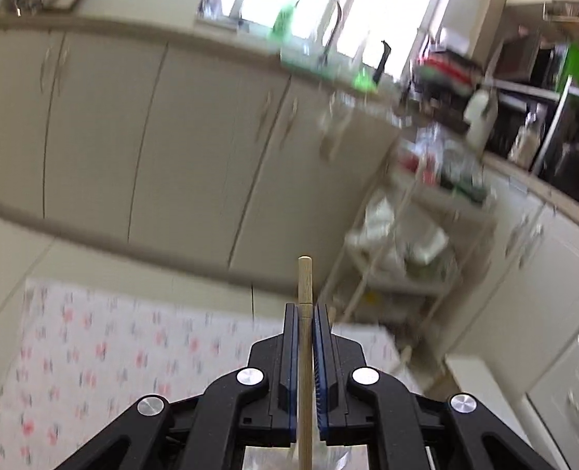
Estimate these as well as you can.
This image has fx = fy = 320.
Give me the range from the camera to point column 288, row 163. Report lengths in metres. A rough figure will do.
0.94 metres.

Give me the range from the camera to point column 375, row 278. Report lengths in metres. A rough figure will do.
0.87 metres.

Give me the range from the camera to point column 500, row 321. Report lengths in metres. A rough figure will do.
0.80 metres.

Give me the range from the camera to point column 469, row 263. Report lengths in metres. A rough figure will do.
0.97 metres.

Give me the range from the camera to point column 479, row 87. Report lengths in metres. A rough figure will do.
1.11 metres.

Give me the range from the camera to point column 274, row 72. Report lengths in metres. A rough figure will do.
0.82 metres.

